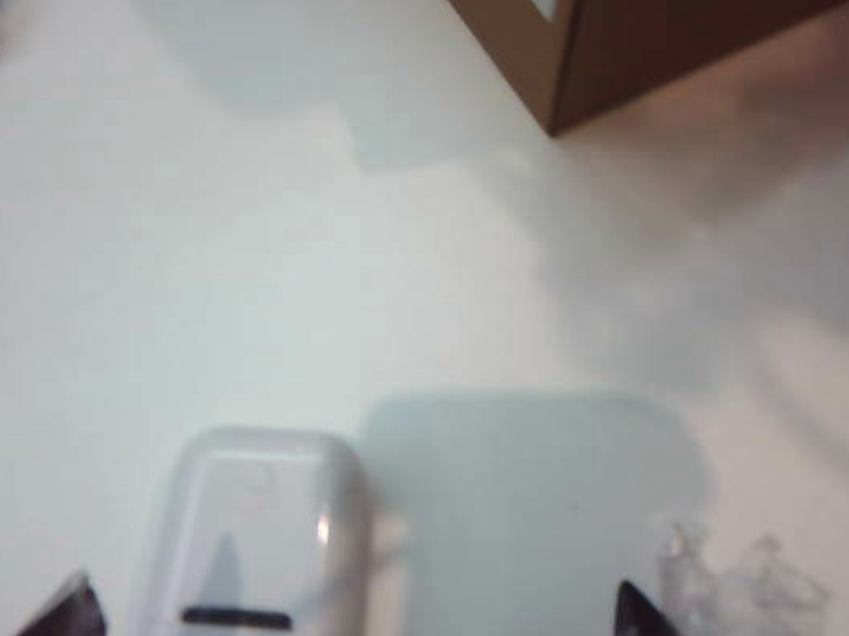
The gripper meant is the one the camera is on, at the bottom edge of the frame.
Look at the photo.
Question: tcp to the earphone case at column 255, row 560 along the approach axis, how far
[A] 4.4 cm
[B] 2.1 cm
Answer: [A] 4.4 cm

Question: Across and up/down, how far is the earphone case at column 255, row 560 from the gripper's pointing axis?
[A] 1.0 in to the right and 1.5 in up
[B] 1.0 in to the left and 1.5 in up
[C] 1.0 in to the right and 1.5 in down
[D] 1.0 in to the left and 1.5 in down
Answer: [D] 1.0 in to the left and 1.5 in down

